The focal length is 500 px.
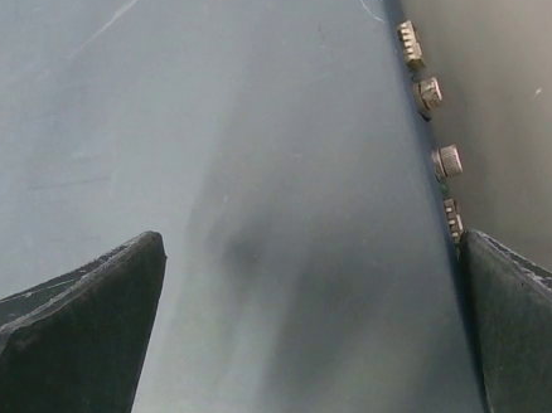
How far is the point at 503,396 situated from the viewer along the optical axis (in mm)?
110

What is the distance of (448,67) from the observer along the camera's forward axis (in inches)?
6.69

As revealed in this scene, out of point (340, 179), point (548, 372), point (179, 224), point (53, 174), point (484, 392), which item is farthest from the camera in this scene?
point (53, 174)

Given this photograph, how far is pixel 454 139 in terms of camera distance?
16.9 centimetres

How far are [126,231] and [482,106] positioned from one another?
0.136 meters

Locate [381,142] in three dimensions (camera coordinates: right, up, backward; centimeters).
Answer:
(3.1, 1.9, -14.3)

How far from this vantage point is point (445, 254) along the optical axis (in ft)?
0.437

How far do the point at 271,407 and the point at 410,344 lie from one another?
4.9 cm

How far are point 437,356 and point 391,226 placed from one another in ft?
0.123

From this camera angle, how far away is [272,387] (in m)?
0.154

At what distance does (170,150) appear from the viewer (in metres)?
0.181

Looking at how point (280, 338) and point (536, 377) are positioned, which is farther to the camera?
point (280, 338)

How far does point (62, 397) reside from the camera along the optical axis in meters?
0.095

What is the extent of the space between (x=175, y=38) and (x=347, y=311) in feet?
0.379

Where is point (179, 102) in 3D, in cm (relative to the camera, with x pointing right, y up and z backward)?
(-3.4, 3.8, -18.0)

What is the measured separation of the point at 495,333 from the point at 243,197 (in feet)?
0.283

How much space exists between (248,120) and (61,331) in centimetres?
9.2

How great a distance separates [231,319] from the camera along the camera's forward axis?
0.163 m

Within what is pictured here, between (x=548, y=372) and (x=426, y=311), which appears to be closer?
(x=548, y=372)

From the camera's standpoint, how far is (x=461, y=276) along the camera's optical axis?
0.441 feet

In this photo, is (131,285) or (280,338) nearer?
(131,285)

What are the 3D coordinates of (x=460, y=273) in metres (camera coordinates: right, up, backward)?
(0.051, -0.019, -0.134)

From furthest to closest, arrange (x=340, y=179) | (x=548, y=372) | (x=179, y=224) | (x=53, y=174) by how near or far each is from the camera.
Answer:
(x=53, y=174), (x=179, y=224), (x=340, y=179), (x=548, y=372)
